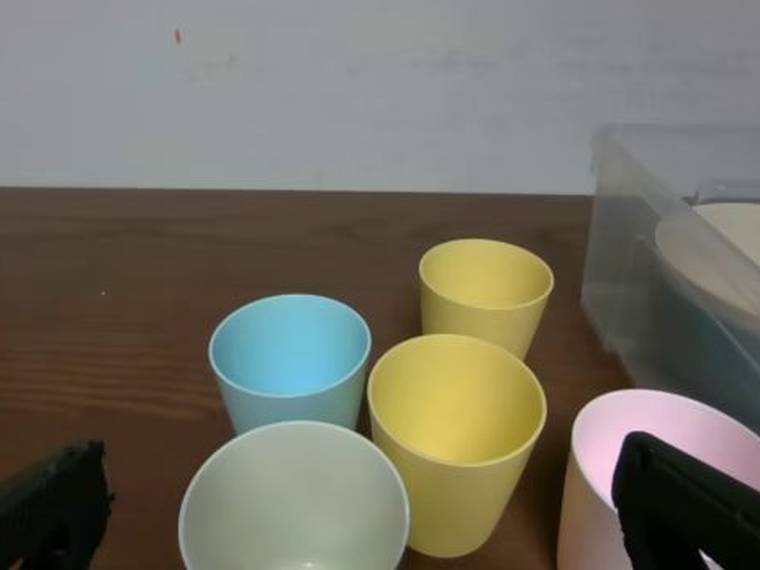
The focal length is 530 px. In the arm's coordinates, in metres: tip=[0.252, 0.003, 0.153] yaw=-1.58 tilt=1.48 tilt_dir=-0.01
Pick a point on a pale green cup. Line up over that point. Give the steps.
Pale green cup: at (295, 503)
Where the gripper would land: below the image
Gap right in the image ≈ -0.020 m
Gap up in the image ≈ 0.074 m
Image right, in the arm's axes = (cos(yaw), sin(yaw)) = (cos(-1.58), sin(-1.58)) = (-0.009, -1.000)
Image up, in the arm's axes = (-sin(yaw), cos(yaw)) = (1.000, -0.009)
Move = gap right * image right + gap up * image up = -0.020 * (-0.009, -1.000) + 0.074 * (1.000, -0.009) = (0.074, 0.019) m
New position = tip + move = (0.252, 0.003) + (0.074, 0.019) = (0.326, 0.022) m
Length of the move = sqrt(0.074^2 + 0.019^2) = 0.076 m
Lined up before the move (within 0.02 m)? 0.076 >= 0.02, so no
